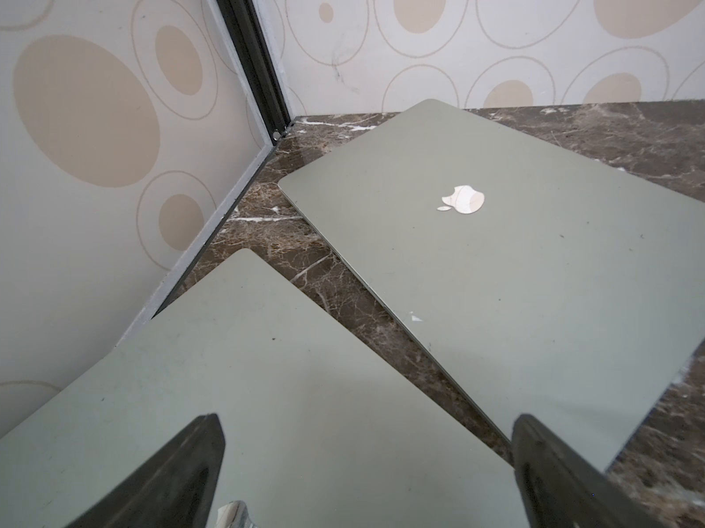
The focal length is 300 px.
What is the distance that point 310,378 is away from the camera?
170mm

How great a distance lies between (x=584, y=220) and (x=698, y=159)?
0.457ft

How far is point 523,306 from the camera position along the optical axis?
17.1 centimetres

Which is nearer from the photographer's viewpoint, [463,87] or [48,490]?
[48,490]

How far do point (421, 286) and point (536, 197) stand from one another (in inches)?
4.66

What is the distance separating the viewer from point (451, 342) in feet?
0.546

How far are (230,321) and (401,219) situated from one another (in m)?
0.144

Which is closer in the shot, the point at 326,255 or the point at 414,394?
the point at 414,394

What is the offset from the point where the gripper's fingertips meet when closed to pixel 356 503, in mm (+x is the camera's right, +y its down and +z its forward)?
(-2, 49, 36)

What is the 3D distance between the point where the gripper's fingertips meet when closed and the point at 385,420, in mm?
60

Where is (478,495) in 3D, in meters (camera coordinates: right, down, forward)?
(0.054, 0.093, 0.124)

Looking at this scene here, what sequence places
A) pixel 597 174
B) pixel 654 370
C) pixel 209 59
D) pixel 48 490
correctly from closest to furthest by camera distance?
pixel 654 370 < pixel 48 490 < pixel 597 174 < pixel 209 59

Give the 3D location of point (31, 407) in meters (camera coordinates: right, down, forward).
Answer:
(-0.236, 0.099, 0.226)

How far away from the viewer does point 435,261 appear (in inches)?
8.02

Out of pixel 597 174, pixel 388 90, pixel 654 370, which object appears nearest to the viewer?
pixel 654 370

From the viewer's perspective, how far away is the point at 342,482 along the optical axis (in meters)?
0.137

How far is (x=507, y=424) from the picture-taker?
0.450 feet

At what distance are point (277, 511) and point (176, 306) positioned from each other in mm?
150

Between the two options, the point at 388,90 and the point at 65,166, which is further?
the point at 388,90

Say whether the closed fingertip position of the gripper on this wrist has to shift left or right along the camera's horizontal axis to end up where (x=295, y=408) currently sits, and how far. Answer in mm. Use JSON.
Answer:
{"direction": "left", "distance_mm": 34}

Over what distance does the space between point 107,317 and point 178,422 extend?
0.163 m

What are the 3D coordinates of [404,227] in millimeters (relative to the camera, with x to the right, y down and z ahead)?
(41, -26, 230)

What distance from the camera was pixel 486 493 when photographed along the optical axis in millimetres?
124

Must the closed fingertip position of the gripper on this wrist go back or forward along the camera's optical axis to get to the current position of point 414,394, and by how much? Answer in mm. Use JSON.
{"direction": "forward", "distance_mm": 58}

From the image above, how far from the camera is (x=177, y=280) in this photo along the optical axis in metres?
0.327

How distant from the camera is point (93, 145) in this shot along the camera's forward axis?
0.831ft

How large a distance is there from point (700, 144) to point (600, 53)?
0.465 ft
